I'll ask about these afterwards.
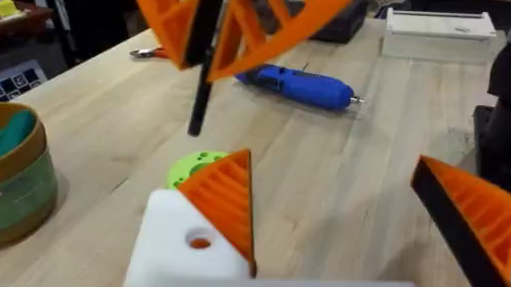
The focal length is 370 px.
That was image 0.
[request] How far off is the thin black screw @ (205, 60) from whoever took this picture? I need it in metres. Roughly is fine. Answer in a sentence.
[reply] From where the picture was taken, the thin black screw @ (205, 60) is about 0.11 m away.
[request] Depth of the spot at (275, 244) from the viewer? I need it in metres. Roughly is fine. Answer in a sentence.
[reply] The spot at (275, 244) has a depth from the camera of 0.36 m.
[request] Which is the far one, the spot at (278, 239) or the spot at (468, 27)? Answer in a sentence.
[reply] Of the spot at (278, 239) and the spot at (468, 27), the camera is farther from the spot at (468, 27).
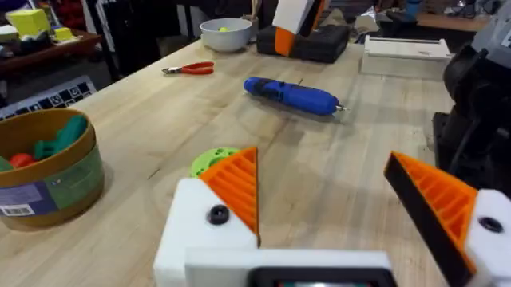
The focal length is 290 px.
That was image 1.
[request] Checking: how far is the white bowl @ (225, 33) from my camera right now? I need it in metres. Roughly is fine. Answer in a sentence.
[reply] Looking through the camera, the white bowl @ (225, 33) is about 0.80 m away.
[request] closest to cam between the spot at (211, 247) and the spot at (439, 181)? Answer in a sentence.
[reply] In the depth comparison of the spot at (211, 247) and the spot at (439, 181), the closer one is the spot at (211, 247).
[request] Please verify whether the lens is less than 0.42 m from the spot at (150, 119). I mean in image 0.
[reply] No
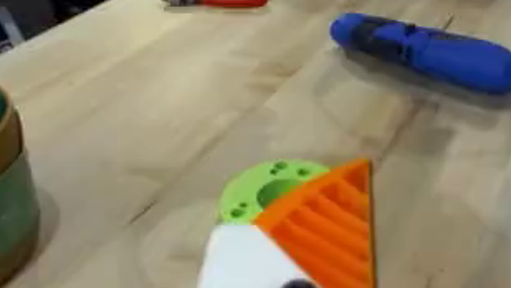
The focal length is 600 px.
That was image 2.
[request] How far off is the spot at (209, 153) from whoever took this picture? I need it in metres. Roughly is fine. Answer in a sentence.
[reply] The camera is separated from the spot at (209, 153) by 0.51 m.
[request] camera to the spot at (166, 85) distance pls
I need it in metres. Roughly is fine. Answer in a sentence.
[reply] The picture puts the spot at (166, 85) at a depth of 0.61 m.
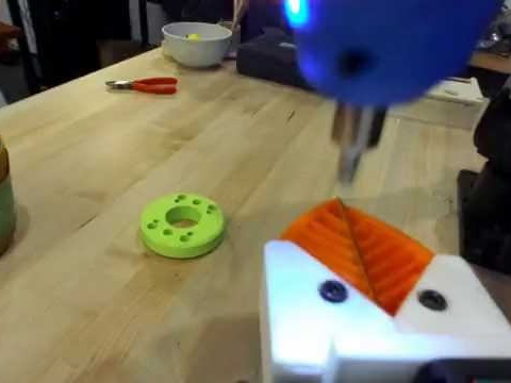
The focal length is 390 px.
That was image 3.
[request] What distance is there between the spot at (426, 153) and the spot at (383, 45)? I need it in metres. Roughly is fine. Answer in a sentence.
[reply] Measured point to point, the spot at (426, 153) and the spot at (383, 45) are 0.61 m apart.
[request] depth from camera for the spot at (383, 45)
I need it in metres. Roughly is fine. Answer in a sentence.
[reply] The scene depth at the spot at (383, 45) is 0.06 m.
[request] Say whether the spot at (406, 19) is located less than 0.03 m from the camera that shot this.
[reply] No
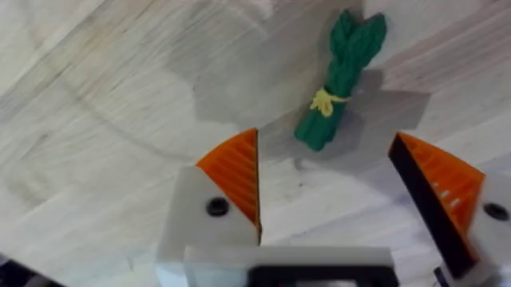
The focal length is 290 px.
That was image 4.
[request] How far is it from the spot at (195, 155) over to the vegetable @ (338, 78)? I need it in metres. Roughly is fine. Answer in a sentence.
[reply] Going straight from the spot at (195, 155) to the vegetable @ (338, 78) covers 0.13 m.
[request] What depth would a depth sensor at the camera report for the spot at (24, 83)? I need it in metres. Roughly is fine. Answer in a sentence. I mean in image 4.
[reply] The distance from the camera to the spot at (24, 83) is 0.20 m.
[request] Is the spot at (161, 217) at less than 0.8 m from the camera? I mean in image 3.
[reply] Yes
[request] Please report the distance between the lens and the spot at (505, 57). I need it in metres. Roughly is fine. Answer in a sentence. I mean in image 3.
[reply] From where the picture was taken, the spot at (505, 57) is about 1.74 m away.
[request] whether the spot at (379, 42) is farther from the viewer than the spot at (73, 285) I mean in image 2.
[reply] Yes
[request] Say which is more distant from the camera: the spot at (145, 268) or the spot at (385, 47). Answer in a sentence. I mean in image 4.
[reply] Measured from the camera, the farther of the spot at (145, 268) and the spot at (385, 47) is the spot at (145, 268).
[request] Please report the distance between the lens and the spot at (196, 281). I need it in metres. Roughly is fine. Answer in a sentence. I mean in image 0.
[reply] From the look of it, the spot at (196, 281) is 0.10 m from the camera.
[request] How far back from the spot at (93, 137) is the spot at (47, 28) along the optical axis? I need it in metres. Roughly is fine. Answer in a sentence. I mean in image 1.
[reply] Behind the spot at (93, 137), at a greater camera distance, sits the spot at (47, 28), by 0.97 m.
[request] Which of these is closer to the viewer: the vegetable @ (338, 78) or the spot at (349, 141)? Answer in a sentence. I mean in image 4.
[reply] Depth-wise, of the vegetable @ (338, 78) and the spot at (349, 141), the nearer is the vegetable @ (338, 78).
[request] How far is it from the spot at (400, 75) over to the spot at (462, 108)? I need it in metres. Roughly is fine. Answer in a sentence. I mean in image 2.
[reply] The 3D distance between the spot at (400, 75) and the spot at (462, 108) comes to 0.08 m.
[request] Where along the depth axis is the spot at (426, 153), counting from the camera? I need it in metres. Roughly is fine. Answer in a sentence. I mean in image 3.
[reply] The scene depth at the spot at (426, 153) is 0.62 m.
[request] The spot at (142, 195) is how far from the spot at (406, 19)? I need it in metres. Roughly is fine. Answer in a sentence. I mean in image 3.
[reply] The distance from the spot at (406, 19) to the spot at (142, 195) is 0.44 m.
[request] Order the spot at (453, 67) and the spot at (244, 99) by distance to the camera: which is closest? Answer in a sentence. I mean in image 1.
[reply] Comparing the spot at (453, 67) and the spot at (244, 99), the smaller distance from the camera belongs to the spot at (453, 67).
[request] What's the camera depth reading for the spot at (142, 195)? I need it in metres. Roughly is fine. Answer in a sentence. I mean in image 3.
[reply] The spot at (142, 195) is at a depth of 0.47 m.
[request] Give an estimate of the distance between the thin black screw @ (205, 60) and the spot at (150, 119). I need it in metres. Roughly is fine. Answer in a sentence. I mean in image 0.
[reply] As the crow flies, the thin black screw @ (205, 60) to the spot at (150, 119) is 0.47 m.
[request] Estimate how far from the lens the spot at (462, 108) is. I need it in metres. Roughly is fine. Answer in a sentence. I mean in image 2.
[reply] The picture puts the spot at (462, 108) at a depth of 0.52 m.
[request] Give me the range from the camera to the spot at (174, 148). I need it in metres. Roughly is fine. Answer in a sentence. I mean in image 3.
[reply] In camera coordinates, the spot at (174, 148) has a depth of 0.56 m.
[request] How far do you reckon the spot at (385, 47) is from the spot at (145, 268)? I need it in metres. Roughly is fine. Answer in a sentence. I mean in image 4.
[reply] The spot at (385, 47) and the spot at (145, 268) sit about 0.31 m from each other.
